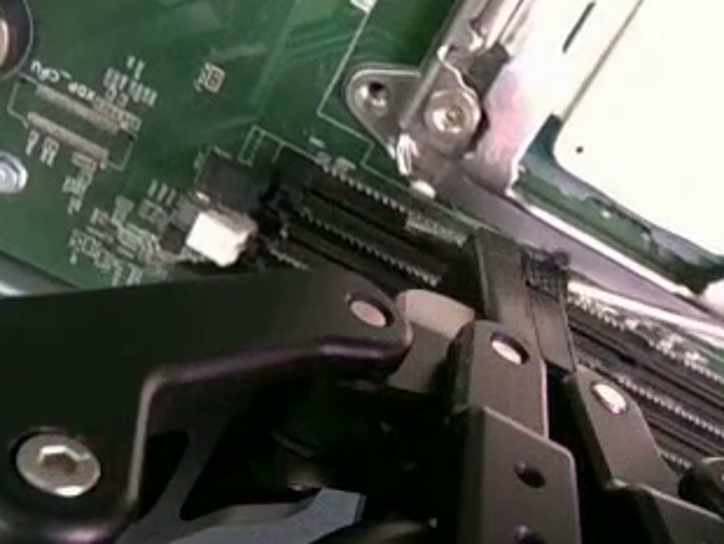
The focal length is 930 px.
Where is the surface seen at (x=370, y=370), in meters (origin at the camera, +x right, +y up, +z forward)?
(0.001, -0.011, 0.106)

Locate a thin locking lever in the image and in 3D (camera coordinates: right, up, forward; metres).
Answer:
(697, 323), at (0.062, -0.010, 0.168)

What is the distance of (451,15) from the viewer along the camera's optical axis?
150 mm

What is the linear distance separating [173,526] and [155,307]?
0.077 feet

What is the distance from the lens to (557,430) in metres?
0.119

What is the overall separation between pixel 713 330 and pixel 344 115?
78 mm

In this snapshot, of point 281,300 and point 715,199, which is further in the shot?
point 715,199

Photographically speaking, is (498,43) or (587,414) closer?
(587,414)

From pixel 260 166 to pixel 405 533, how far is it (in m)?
0.082

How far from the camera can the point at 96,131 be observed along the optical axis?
16.9cm

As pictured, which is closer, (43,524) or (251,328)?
(43,524)

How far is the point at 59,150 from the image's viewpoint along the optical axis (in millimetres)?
172

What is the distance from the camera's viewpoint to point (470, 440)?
0.093 m

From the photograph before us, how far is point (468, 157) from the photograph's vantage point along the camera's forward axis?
0.154 metres

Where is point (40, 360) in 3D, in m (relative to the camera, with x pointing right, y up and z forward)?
(-0.028, -0.008, 0.082)

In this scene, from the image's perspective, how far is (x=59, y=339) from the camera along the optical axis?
85 millimetres

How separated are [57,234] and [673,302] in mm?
116

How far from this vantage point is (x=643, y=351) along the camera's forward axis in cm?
17.1
